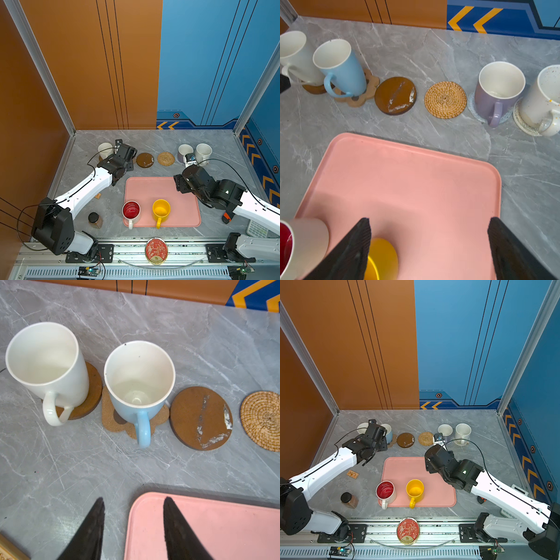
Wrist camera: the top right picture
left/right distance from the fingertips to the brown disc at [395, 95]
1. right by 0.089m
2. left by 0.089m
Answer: 2.
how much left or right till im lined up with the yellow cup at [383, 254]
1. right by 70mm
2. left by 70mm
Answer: 2.
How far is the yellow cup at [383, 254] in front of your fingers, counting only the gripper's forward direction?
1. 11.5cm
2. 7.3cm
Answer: 2.
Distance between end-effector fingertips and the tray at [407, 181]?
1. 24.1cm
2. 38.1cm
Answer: 1.
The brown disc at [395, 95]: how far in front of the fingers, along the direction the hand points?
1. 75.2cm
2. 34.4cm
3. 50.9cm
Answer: 2.
